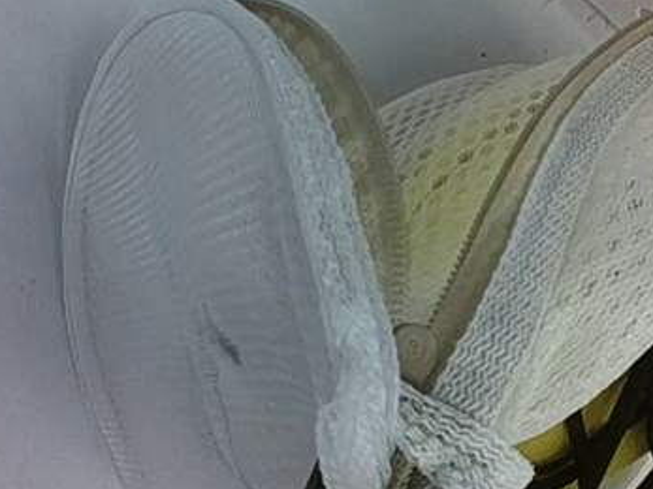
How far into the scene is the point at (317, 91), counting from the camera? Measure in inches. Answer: roughly 3.5 inches
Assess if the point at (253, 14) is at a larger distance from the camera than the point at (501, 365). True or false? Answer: true
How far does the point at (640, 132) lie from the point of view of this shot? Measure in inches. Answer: roughly 3.8 inches
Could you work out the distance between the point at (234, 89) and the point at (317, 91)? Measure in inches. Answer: roughly 0.8 inches
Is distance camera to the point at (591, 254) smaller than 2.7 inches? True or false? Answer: false
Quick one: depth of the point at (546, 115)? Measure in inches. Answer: roughly 3.8 inches
